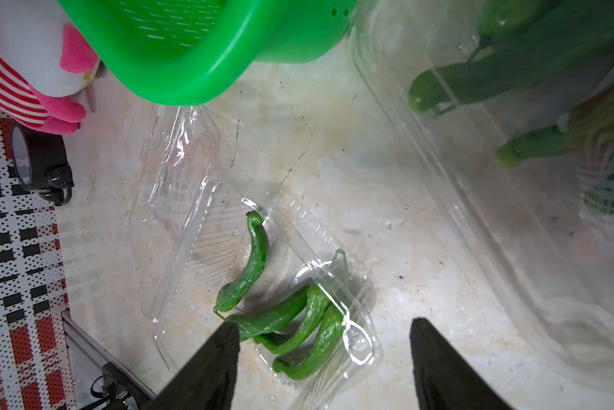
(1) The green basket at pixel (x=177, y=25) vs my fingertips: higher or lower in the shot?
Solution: In the shot, the green basket at pixel (x=177, y=25) appears higher than the fingertips.
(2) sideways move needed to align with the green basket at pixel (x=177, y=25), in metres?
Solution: It comes to 0.078 metres left.
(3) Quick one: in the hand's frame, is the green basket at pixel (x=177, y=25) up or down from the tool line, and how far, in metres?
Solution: Move 0.101 metres up.
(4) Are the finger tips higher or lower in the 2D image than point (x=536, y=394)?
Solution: The finger tips are higher in the 2D image.
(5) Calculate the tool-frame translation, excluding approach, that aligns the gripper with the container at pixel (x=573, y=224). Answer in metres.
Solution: Move the gripper 0.113 metres right and 0.024 metres up.
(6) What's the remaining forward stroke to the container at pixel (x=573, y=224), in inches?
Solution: 1.5 inches along the approach axis.
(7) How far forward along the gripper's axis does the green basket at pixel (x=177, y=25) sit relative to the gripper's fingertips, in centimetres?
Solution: Roughly 10.0 centimetres ahead of the tips.
